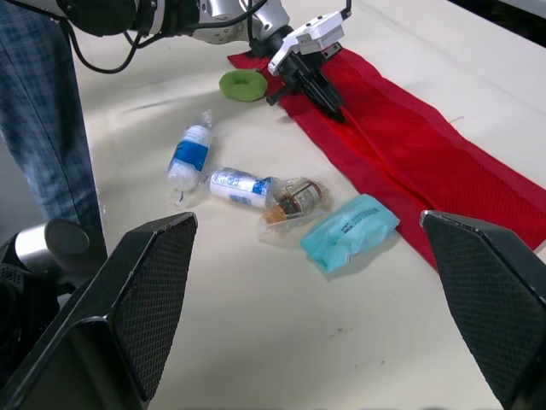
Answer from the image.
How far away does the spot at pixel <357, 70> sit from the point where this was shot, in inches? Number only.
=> 19.6
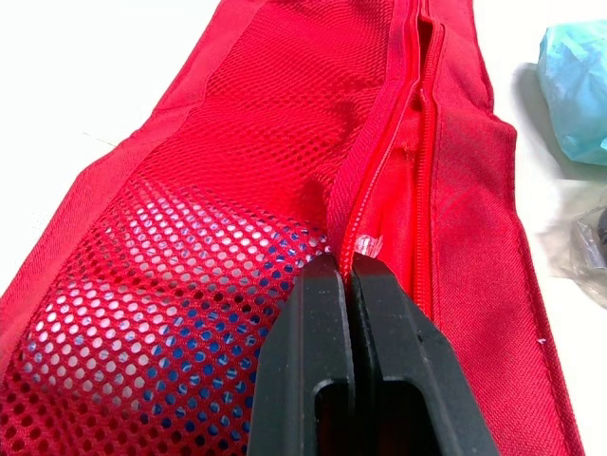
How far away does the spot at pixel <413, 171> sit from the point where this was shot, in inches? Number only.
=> 5.1
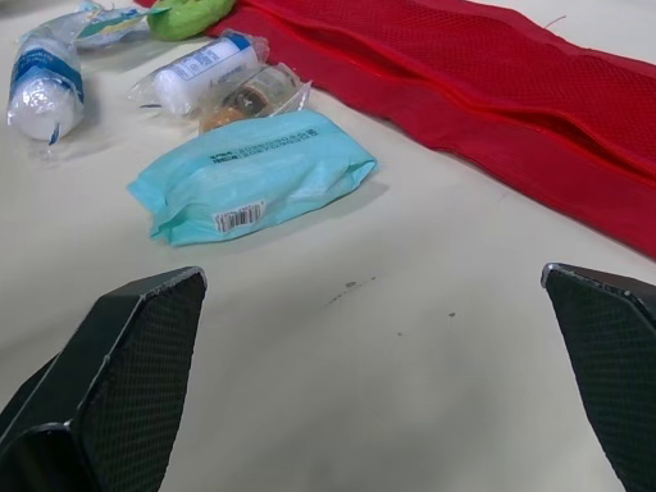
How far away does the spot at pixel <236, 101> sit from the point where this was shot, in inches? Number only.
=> 10.2
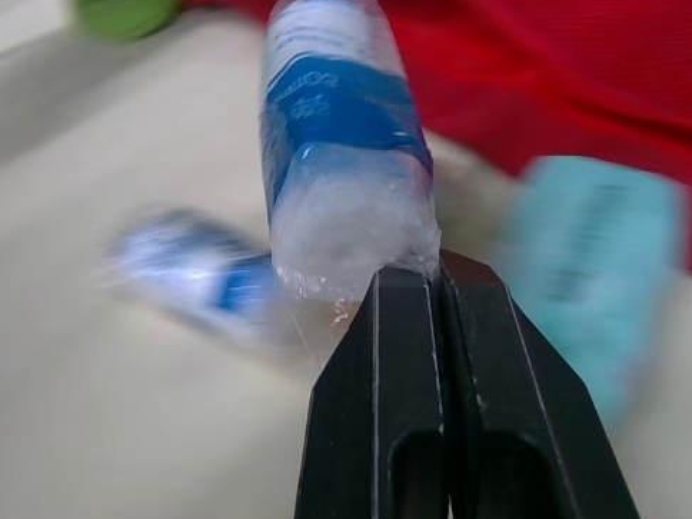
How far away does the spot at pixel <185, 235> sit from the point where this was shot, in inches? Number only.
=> 7.7
